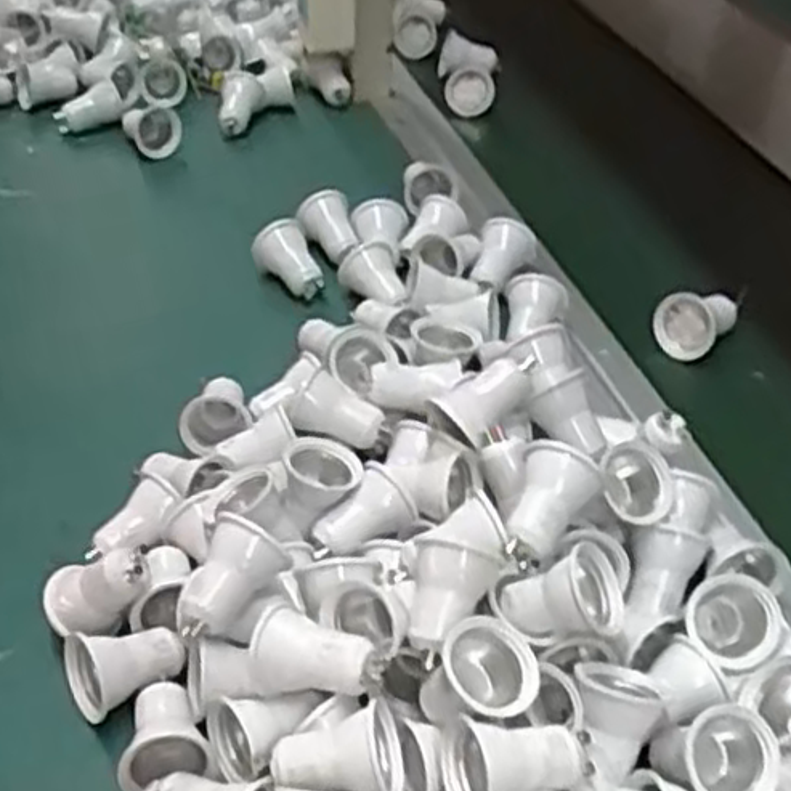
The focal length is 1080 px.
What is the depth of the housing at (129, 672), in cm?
41.7
